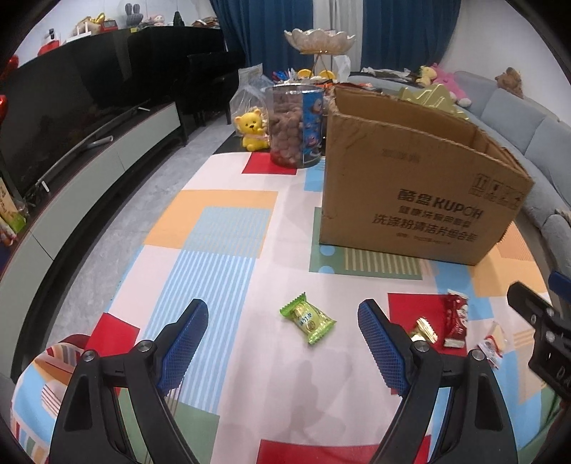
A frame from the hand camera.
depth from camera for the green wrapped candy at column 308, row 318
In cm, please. 17.9 cm.
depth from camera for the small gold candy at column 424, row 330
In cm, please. 16.3 cm.
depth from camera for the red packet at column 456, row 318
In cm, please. 15.7 cm.
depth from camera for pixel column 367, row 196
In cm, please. 18.3 cm.
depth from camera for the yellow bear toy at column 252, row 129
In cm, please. 39.1 cm.
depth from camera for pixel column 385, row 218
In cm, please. 19.7 cm.
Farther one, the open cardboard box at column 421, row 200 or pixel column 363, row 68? Pixel column 363, row 68.
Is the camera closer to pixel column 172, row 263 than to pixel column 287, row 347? No.
